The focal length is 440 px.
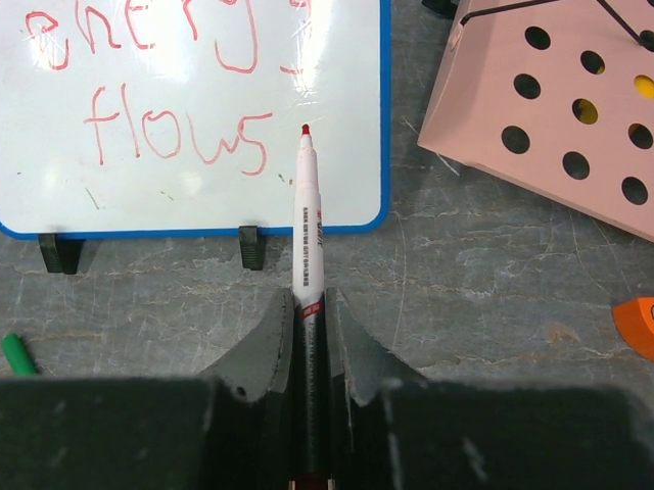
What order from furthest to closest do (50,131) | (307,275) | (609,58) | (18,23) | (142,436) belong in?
(609,58) > (50,131) > (18,23) > (307,275) > (142,436)

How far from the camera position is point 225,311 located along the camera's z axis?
1.051 feet

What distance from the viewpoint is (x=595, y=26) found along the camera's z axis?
0.32 metres

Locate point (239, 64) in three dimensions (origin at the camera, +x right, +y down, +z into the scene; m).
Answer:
(-0.053, -0.108, 0.264)

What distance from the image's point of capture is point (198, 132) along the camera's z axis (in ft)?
0.94

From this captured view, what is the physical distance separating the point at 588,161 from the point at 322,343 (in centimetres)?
26.4

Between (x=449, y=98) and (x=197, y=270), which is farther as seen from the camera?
(x=197, y=270)

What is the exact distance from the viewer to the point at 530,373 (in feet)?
0.94

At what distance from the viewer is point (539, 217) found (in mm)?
325

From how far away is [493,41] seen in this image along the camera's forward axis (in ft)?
0.97

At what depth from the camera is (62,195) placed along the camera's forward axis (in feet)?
1.03

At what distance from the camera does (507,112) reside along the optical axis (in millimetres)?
281

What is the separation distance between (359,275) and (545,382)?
0.458 ft

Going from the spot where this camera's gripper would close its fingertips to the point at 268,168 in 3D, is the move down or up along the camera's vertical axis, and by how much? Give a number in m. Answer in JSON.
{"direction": "up", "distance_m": 0.068}

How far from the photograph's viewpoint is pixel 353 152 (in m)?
0.28

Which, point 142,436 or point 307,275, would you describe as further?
point 307,275

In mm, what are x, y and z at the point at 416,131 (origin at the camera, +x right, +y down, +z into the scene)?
(72, -92, 359)

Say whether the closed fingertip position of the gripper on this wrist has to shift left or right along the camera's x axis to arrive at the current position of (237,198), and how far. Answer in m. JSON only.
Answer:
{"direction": "left", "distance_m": 0.058}

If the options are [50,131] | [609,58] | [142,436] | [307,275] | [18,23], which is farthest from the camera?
[609,58]

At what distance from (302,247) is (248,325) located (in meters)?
0.18

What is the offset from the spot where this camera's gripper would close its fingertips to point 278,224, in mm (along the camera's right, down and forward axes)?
(-30, -32, 163)

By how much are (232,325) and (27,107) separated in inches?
7.87

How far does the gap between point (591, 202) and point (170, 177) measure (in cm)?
27.4

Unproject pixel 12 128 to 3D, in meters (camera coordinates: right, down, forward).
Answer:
(-0.213, -0.079, 0.292)

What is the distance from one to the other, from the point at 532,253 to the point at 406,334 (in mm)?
108

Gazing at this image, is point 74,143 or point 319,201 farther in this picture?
point 74,143

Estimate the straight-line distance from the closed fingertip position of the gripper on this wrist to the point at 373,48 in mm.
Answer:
170
